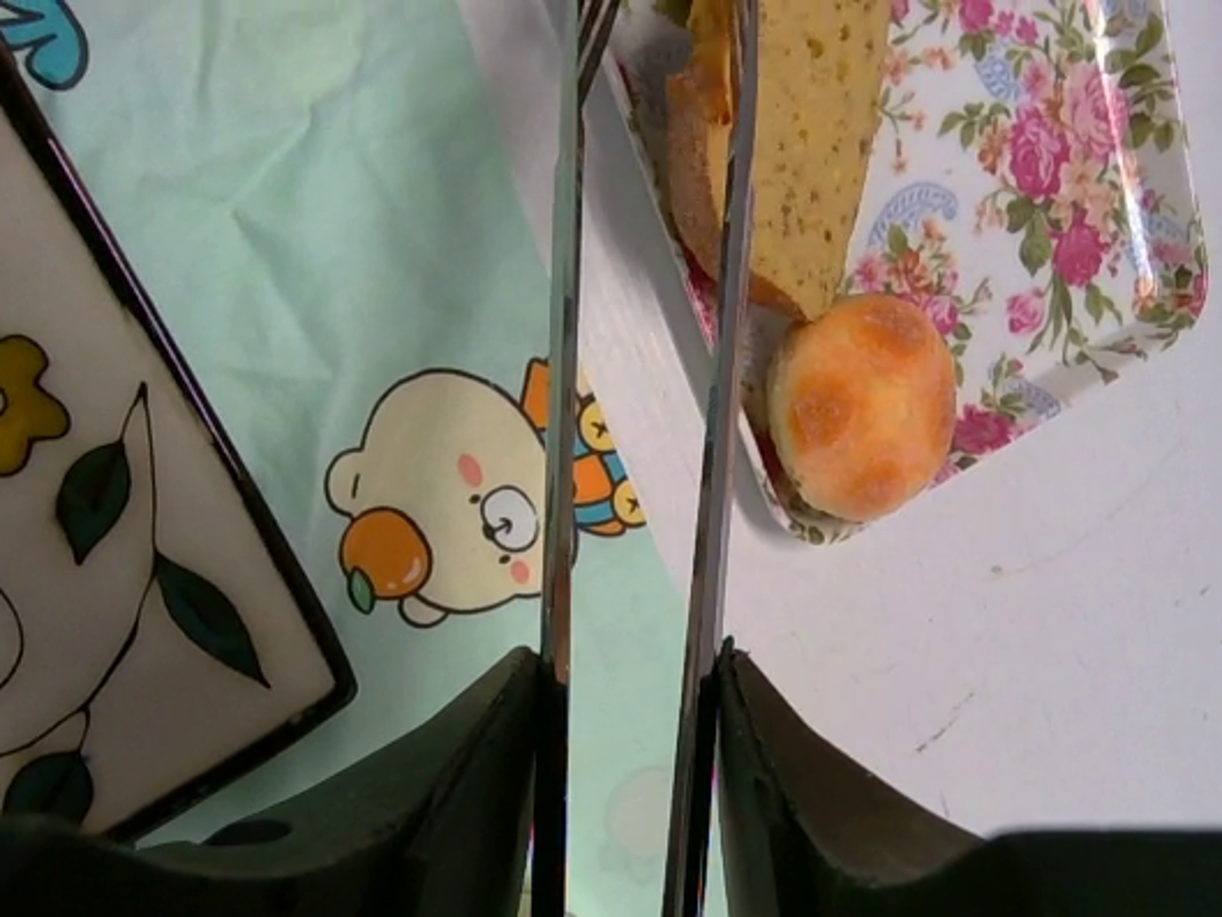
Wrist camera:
Question: Any idea how wide the bread located at (862, 393) is? A rough figure will do. Write numbers in words.
Answer: Six centimetres

Question: Tell me how far into the scene the square flowered plate located at (135, 640) sits, measured from the camera. A rough figure will do. Write numbers in words.
Answer: Twenty-one centimetres

